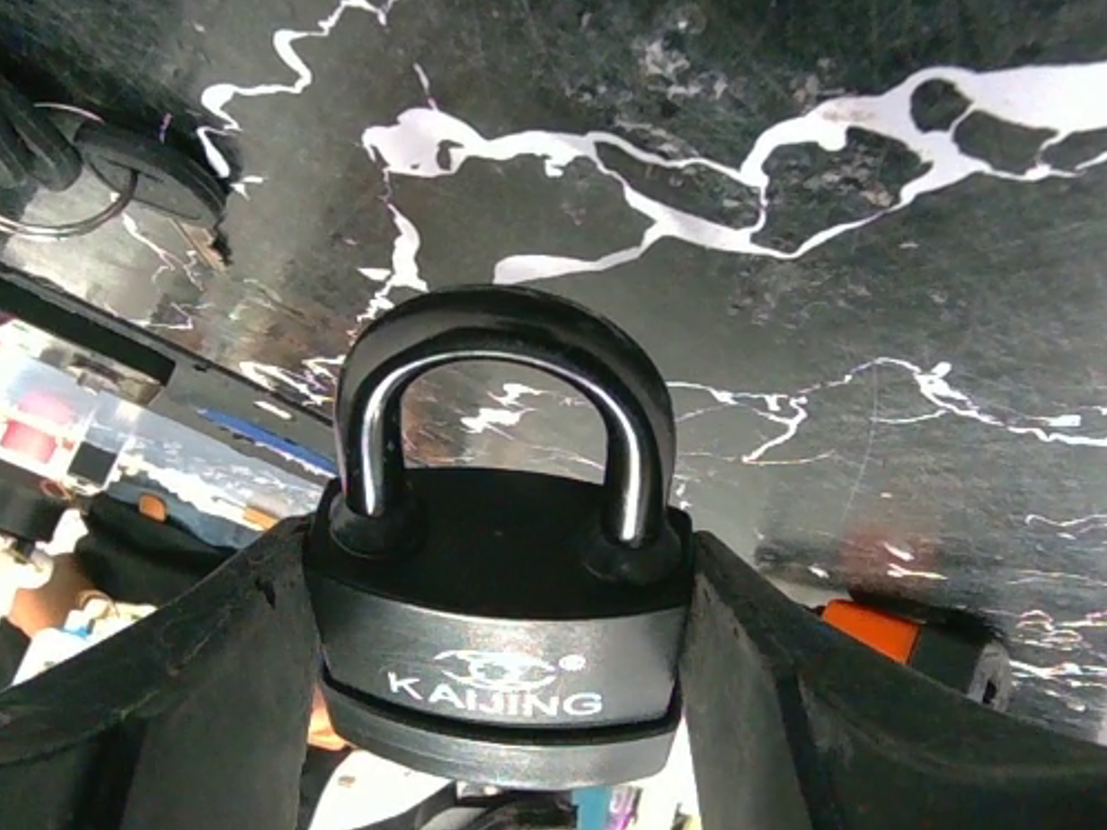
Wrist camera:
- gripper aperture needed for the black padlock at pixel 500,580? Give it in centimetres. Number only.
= 5.3
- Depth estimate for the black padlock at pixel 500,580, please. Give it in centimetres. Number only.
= 13.0
